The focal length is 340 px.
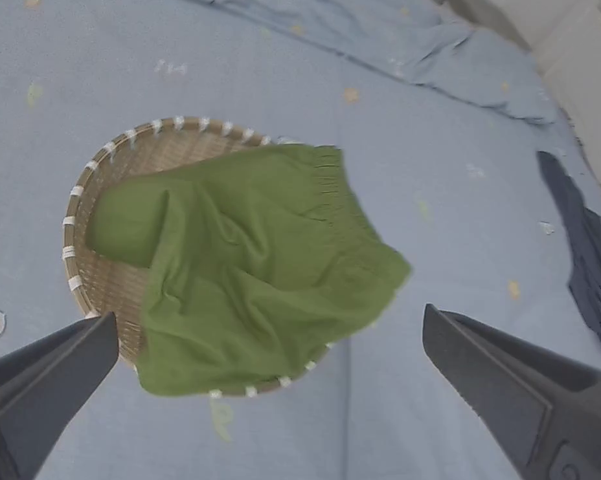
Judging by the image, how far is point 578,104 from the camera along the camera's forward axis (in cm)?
103.3

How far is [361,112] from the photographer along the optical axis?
56.8 centimetres

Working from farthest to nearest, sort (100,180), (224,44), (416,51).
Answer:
(416,51) → (224,44) → (100,180)

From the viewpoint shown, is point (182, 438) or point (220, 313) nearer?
point (220, 313)

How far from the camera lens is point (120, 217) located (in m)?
0.259

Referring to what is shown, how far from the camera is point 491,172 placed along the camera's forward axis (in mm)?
664

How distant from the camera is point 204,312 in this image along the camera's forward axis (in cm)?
23.3

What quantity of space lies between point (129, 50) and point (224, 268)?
39.7cm

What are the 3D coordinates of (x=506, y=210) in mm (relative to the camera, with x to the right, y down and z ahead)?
(417, -41, 632)

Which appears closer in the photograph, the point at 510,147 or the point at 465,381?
the point at 465,381

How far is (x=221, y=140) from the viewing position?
352mm

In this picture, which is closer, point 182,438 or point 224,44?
point 182,438

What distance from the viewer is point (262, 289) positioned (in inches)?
10.38

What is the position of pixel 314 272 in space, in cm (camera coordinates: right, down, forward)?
(1.2, 2.8, 30.2)

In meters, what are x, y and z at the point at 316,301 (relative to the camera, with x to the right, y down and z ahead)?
(0.013, 0.049, 0.273)

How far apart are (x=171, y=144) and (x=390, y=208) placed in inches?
12.97

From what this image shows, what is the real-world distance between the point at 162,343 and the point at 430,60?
0.777 m

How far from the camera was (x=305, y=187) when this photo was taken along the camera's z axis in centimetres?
32.2

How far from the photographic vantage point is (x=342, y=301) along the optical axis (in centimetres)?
28.3

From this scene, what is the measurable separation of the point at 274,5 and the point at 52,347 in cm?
69.4

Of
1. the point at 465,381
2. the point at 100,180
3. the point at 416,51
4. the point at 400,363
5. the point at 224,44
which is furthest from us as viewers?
the point at 416,51

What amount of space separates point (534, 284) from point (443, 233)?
238 mm

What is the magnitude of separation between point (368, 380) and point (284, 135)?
1.131ft
